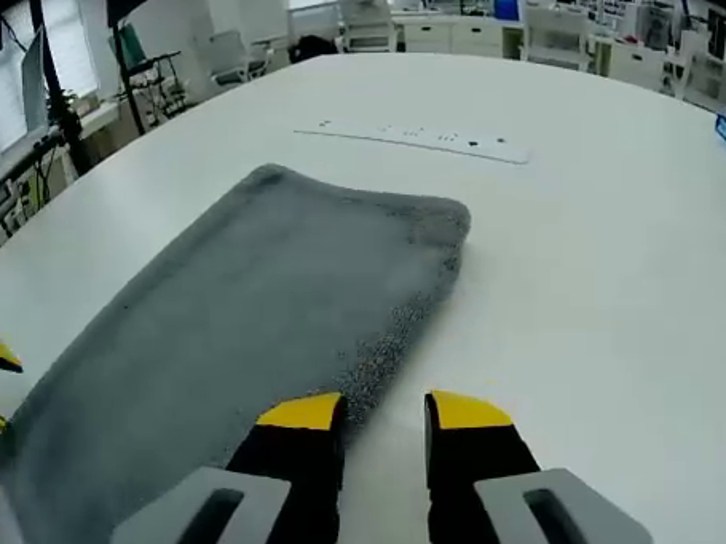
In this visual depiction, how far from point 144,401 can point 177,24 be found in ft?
16.61

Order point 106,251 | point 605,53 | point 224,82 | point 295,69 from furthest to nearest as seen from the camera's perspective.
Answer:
point 224,82, point 605,53, point 295,69, point 106,251

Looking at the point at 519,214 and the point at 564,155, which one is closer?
the point at 519,214

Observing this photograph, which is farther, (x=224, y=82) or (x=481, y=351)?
(x=224, y=82)

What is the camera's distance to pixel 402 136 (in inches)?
14.07

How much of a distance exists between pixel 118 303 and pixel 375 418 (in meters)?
0.19

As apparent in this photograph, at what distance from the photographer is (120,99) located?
1.59m

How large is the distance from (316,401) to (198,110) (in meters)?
0.78

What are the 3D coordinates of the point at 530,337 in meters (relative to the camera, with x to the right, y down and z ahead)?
(0.089, 0.036, 0.163)

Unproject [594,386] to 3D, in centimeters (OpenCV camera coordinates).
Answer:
(11.5, 6.1, 13.5)

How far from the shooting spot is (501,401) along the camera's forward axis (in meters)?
0.14

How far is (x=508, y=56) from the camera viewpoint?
1.99 meters

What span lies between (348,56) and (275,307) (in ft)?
3.14

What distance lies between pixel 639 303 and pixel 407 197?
0.17 metres

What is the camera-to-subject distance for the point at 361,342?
0.519ft

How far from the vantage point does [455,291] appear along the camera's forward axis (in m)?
0.19

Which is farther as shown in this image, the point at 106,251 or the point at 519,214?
the point at 106,251

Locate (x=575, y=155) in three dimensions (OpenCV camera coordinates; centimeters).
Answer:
(22.7, -12.1, 29.4)

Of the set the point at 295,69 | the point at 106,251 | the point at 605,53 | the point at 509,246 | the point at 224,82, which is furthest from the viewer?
the point at 224,82

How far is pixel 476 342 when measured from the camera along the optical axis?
168 millimetres

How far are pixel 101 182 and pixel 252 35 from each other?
4.17 meters

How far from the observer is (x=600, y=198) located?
0.777 feet

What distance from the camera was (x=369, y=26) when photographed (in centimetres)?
229.5
